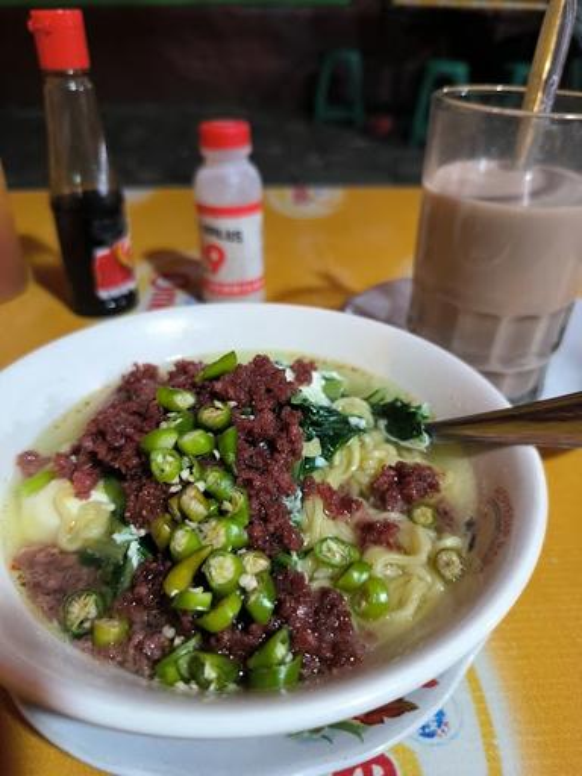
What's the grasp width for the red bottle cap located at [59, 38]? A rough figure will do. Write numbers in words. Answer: thirty-four millimetres
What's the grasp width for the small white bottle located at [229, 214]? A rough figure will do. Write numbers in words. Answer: thirty-eight millimetres
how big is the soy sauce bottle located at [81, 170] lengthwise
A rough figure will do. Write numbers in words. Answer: one hundred seventy-nine millimetres
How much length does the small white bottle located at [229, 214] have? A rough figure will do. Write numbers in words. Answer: one hundred ten millimetres
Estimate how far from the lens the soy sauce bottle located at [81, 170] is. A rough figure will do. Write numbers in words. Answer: four hundred ninety-nine millimetres
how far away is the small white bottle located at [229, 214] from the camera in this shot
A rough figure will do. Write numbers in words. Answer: five hundred five millimetres
